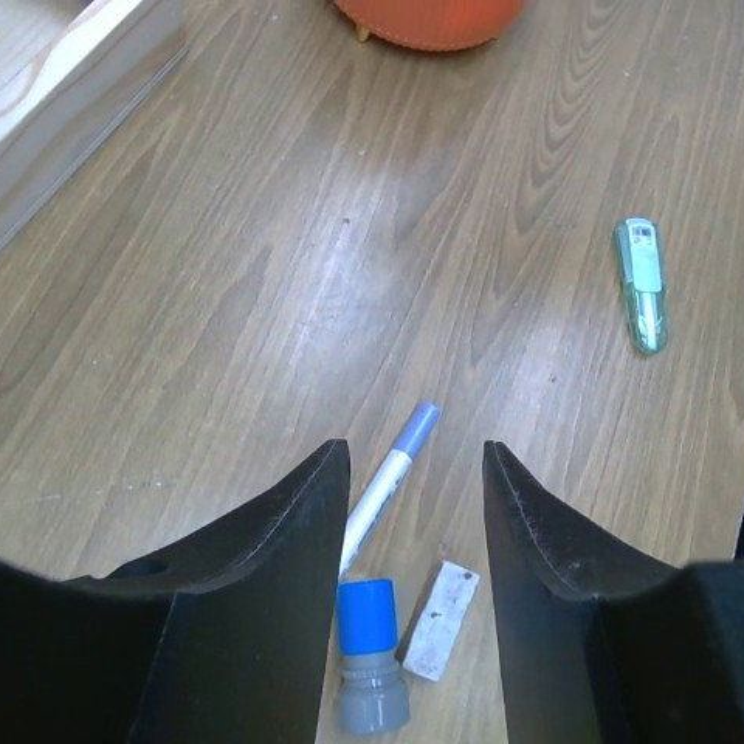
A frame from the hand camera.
Is the blue cap at pixel column 366, row 603 leftward or rightward of the gripper? Answer in a sentence. The blue cap at pixel column 366, row 603 lies to the gripper's left.
Hey, is the square-edged wooden tray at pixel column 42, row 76 within 60 cm of your fingertips right now? True or false? True
How far in the gripper's pointing direction does the blue cap at pixel column 366, row 603 lie beyond the fingertips in centimetres? Answer in a sentence. The forward offset of the blue cap at pixel column 366, row 603 from the gripper's fingertips along the approach axis is 1.8 cm.
